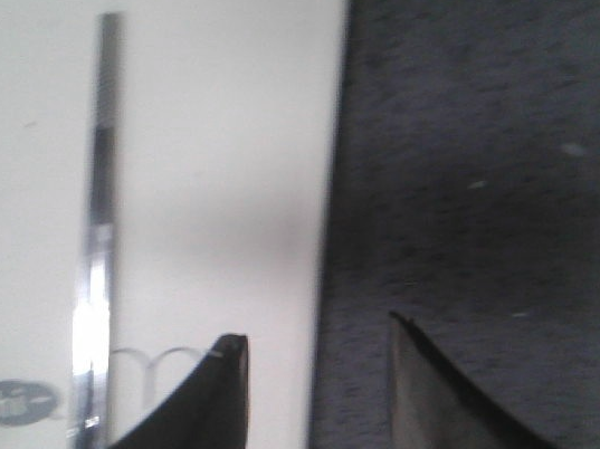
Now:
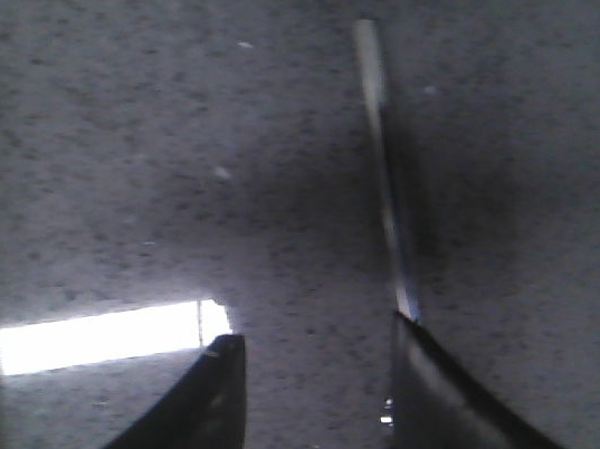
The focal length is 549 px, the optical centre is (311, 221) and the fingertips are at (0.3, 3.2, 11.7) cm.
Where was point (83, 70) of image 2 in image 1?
[465, 30]
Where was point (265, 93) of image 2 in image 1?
out of view
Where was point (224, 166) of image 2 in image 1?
[577, 143]
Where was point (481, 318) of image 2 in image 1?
out of view
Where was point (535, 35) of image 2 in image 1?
out of view
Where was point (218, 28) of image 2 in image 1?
out of view
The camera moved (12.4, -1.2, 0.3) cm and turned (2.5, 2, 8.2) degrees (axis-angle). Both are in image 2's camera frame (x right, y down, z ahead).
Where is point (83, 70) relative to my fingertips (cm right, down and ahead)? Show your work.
Match in image 1: (465, 30)
Lens distortion: small
Without the rotation = (465, 30) rotated by (-2.5, -2, -8.2) degrees = (416, 40)
Disparity in x = 416 - 83 = 333 px
Pixels from centre = 416 - 311 = 105 px
Depth = (focal length · move right - pixels from centre · move ahead) / disparity = (549 · 12.4 - 105 · 0.3) / 333 = (6807.6 - 31.5) / 333 = 6776.1 / 333 = 20.3 cm
Right of the camera = (x - centre x) · depth / focal length = (83 - 311) · 20.3 / 549 = -8.4 cm
Down from the camera = (y - centre y) · depth / focal length = (70 - 221) · 20.3 / 549 = -5.6 cm
From the fingertips = (right, down, depth) - fingertips = (-8.4, -5.6, 20.3) - (0.3, 3.2, 11.7) = (-8.7, -8.8, 8.6) cm
Would closing now pinch that exact spot? no
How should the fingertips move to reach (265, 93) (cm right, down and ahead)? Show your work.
Match in image 1: out of view, so can't triangulate
Estimated depth ≈ 21.3 cm
Right of the camera = (x - centre x) · depth / focal length = (265 - 311) · 21.3 / 549 = -1.8 cm
Down from the camera = (y - centre y) · depth / focal length = (93 - 221) · 21.3 / 549 = -5.0 cm
From the fingertips = (right, down, depth) - fingertips = (-1.8, -5.0, 21.3) - (0.3, 3.2, 11.7) = (-2.1, -8.2, 9.6) cm
Would closing now pinch that exact spot? no
